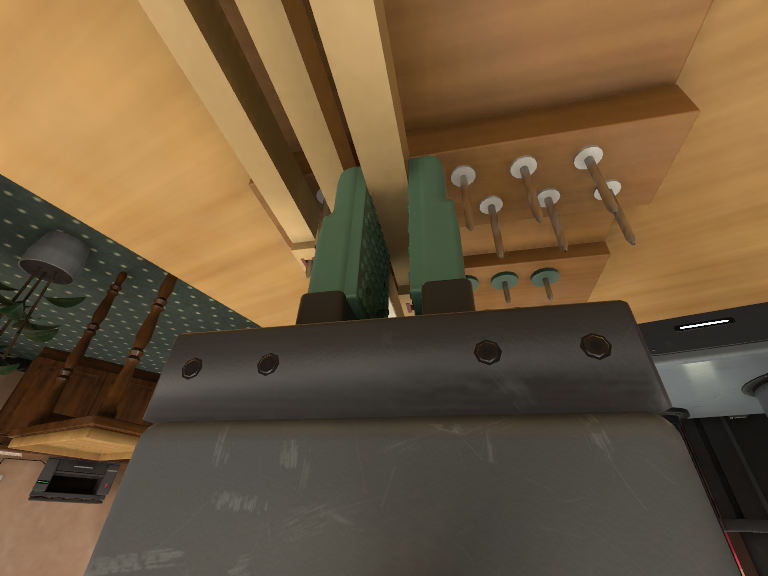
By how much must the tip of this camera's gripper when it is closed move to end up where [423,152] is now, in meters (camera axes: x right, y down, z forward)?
(0.013, -0.032, 0.032)

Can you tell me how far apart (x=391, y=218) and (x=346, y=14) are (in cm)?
5.8

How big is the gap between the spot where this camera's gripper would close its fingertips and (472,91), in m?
0.072

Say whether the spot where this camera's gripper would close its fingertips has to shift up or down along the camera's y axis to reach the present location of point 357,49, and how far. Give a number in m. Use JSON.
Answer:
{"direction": "up", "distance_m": 0.022}

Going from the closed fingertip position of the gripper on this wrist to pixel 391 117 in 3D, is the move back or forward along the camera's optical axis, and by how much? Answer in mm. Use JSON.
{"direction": "back", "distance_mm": 39}

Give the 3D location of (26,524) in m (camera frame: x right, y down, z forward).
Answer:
(-2.546, 1.684, 2.458)

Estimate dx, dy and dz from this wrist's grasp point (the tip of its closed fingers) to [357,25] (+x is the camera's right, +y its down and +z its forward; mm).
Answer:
(-11, -24, -55)

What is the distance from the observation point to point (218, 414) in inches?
2.61

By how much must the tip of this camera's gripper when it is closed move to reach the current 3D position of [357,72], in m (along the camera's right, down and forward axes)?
(-0.011, -0.019, -0.048)

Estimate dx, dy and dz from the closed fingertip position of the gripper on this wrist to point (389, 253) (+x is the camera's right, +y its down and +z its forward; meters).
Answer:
(-0.003, 0.018, 0.006)

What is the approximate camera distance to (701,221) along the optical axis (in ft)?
0.754

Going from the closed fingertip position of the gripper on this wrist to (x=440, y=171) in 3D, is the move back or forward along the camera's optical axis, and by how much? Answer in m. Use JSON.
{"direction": "back", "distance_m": 0.023}

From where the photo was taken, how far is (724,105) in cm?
16.8

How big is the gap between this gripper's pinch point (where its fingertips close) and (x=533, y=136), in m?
0.072

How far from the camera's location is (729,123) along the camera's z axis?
0.175 m

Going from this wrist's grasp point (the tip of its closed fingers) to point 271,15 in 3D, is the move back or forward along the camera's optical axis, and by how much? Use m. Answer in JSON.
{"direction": "back", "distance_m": 0.030}

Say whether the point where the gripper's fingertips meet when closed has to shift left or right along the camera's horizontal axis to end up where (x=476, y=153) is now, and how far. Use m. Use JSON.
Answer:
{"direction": "right", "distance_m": 0.037}

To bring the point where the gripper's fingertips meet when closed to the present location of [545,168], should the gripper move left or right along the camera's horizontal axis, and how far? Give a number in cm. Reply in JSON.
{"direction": "right", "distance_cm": 7.0}
